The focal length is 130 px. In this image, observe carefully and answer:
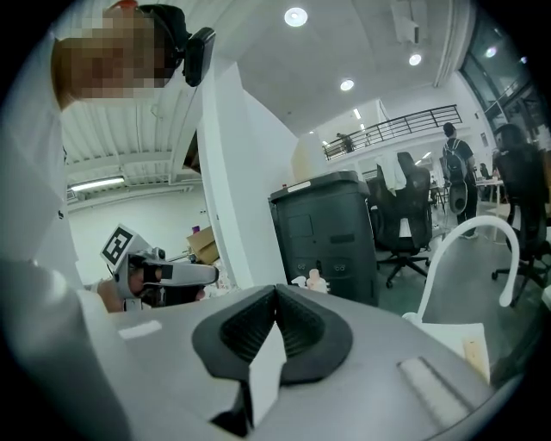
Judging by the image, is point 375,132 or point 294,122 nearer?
point 375,132

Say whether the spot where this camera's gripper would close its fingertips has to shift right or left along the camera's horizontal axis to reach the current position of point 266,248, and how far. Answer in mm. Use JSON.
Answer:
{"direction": "left", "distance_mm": 45}

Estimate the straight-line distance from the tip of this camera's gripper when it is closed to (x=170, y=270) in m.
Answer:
0.14

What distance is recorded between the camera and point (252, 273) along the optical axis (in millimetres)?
618

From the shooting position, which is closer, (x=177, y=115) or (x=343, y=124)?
(x=177, y=115)

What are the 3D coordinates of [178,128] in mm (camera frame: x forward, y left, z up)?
(1332, 1351, 1261)

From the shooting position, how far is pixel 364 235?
0.56m

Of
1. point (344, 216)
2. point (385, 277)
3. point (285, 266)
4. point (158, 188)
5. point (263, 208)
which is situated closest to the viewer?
point (344, 216)

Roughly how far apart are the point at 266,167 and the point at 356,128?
192.90 inches

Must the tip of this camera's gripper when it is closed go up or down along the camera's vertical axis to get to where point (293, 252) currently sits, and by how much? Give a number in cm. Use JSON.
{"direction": "down", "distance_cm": 15.4}

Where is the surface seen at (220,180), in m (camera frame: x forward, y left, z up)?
(0.628, 0.285, 0.202)

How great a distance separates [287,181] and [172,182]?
2.96m

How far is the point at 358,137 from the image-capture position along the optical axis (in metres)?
4.06

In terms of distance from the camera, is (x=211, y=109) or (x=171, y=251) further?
(x=171, y=251)

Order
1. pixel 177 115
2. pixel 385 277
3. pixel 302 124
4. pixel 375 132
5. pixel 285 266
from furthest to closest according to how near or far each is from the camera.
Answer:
pixel 302 124
pixel 375 132
pixel 177 115
pixel 385 277
pixel 285 266

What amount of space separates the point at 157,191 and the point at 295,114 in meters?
5.40

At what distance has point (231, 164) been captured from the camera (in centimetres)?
60.6

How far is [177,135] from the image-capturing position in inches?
57.48

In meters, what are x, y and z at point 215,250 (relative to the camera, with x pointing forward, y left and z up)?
(1.655, 0.822, -0.420)

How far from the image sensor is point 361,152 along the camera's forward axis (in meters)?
3.98

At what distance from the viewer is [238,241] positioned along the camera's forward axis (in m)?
0.62

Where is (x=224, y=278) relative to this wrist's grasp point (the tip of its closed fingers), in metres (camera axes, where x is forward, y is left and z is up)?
(0.592, 0.297, -0.296)

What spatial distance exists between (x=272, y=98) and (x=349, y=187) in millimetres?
4765

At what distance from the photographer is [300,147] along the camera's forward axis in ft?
5.55

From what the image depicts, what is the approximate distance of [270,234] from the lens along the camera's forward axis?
738mm

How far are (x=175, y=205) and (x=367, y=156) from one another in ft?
21.42

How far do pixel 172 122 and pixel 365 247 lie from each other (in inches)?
94.30
